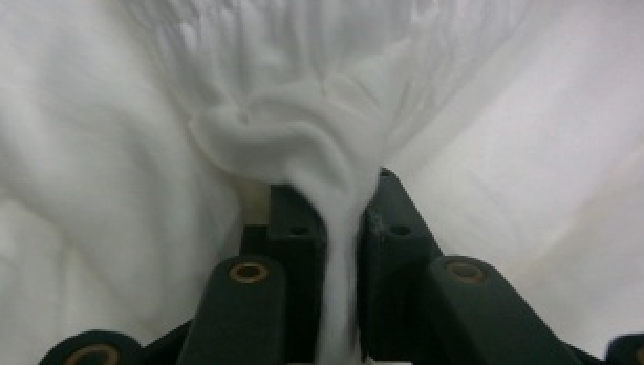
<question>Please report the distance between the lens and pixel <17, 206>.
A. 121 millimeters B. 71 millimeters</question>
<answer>A</answer>
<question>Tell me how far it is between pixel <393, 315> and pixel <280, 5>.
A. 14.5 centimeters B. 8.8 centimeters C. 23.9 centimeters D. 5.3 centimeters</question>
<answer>B</answer>
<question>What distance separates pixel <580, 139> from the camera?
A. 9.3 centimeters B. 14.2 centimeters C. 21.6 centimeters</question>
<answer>B</answer>
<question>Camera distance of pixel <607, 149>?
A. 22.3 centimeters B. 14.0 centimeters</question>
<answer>B</answer>
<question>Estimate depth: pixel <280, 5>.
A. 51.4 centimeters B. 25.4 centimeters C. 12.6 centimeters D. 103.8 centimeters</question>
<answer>C</answer>
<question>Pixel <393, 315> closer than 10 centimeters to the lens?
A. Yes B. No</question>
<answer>A</answer>
